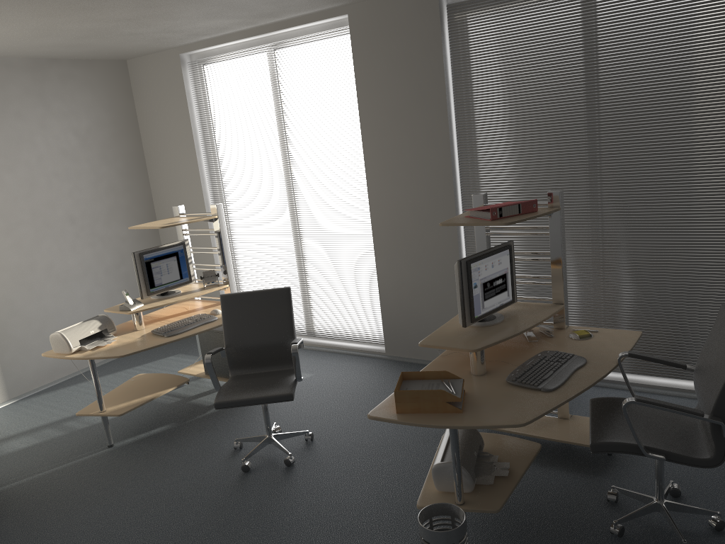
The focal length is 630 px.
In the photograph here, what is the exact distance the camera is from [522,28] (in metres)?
4.37

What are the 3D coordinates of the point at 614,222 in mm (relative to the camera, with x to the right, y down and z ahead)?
(1748, -347, 4361)

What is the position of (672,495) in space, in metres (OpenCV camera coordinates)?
(1.61, 1.16, 3.27)

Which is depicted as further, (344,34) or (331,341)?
(331,341)

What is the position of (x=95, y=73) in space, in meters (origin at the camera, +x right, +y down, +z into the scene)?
(-2.66, -1.98, 6.25)

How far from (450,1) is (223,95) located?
7.95ft

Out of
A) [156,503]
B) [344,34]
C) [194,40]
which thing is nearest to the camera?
[156,503]

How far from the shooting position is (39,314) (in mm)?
5852

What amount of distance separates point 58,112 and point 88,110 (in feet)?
1.06

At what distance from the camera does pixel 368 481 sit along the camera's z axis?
12.3ft

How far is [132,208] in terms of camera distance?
6.66 m

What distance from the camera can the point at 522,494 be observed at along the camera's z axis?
3.44 metres

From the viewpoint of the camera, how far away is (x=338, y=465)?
3.96 m

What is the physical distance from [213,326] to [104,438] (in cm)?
118

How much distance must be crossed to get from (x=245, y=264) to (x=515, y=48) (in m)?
3.40

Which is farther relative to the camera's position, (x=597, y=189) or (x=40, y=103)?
(x=40, y=103)

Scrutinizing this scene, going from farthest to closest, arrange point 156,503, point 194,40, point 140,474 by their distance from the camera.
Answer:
point 194,40 > point 140,474 > point 156,503

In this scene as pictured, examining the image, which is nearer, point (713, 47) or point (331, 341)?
point (713, 47)

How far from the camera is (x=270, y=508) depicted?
11.8ft

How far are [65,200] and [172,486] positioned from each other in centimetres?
336

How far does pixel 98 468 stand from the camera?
4.28 m

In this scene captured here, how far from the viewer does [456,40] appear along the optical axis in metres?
4.65

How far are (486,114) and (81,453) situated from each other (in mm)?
3853
